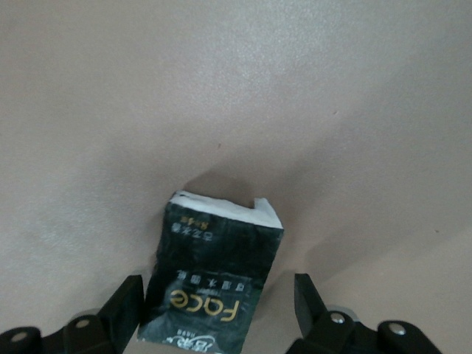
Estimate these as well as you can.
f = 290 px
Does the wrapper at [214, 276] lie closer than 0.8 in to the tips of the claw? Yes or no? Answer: No.
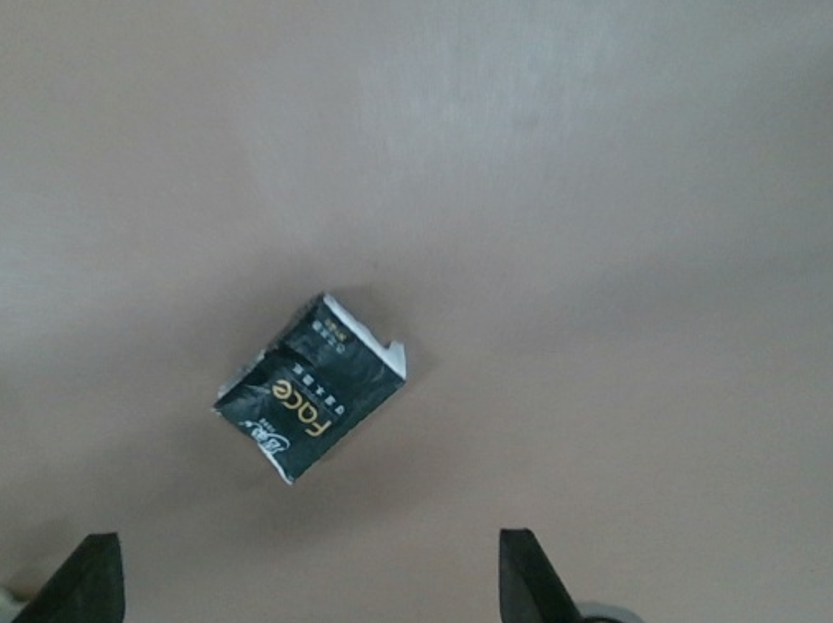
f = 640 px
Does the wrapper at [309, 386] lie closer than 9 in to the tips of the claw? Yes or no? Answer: Yes.
